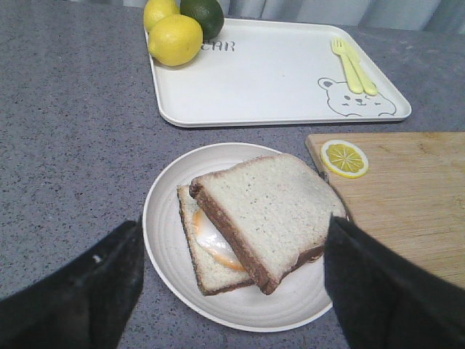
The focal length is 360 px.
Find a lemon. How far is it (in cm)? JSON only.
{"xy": [341, 155], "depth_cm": 43.0}
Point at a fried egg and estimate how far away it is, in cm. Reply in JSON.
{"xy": [208, 238], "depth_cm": 31.2}
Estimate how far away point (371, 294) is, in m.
0.084
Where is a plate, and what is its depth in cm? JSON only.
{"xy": [301, 299], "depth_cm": 31.3}
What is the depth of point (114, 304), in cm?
8.7
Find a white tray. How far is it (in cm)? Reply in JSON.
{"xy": [265, 73], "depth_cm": 55.3}
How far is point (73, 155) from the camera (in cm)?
37.4
